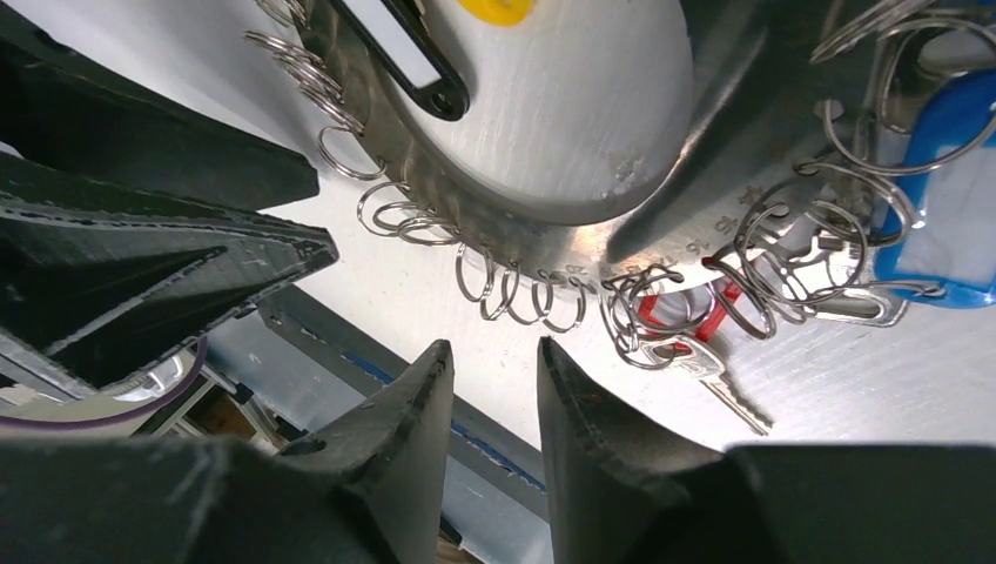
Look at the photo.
hmm, the red tag at (686, 317)... left of my hand or right?

right

you're the gripper. is the blue tag at (955, 201) less than 7.2 inches from your fingertips?

yes

Work out how far the red tag at (686, 317) is from the camera's viewpoint. Give it in inches.

5.7 inches

